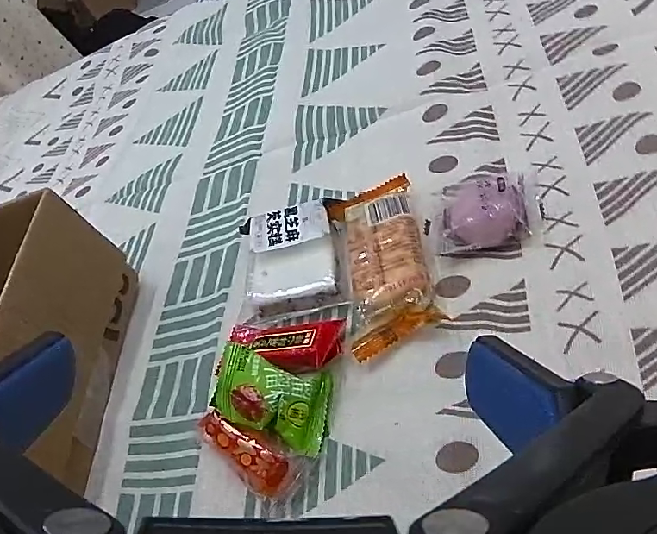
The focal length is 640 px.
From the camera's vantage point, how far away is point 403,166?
15.08 inches

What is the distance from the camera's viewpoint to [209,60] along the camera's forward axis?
0.600 meters

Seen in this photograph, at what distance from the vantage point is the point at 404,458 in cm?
27.0

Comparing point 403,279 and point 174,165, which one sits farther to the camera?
point 174,165

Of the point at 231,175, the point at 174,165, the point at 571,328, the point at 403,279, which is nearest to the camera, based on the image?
the point at 571,328

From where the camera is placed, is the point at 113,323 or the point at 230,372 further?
the point at 113,323

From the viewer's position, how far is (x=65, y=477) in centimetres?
31.3

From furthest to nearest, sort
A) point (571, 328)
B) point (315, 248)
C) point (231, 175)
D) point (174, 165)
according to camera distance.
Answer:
point (174, 165) > point (231, 175) > point (315, 248) > point (571, 328)

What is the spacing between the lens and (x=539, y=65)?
0.378 m

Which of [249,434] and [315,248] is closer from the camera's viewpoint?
[249,434]

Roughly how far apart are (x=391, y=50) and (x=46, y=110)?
18.93 inches

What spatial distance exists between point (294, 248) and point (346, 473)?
0.424 feet

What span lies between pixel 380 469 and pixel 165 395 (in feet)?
0.458

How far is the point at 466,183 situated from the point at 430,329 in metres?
0.081

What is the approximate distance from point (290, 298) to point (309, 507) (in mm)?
110

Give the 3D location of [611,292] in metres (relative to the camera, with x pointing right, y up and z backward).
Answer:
(0.127, -0.014, -0.269)

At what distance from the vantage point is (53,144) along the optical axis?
661 millimetres

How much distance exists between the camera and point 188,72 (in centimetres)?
60.5

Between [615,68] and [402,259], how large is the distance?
0.178 m

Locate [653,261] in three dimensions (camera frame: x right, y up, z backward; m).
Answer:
(0.148, -0.002, -0.265)

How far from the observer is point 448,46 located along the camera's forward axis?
1.423ft

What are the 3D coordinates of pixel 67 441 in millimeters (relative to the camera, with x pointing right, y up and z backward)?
(-138, -98, -319)

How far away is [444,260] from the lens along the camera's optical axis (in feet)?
1.069
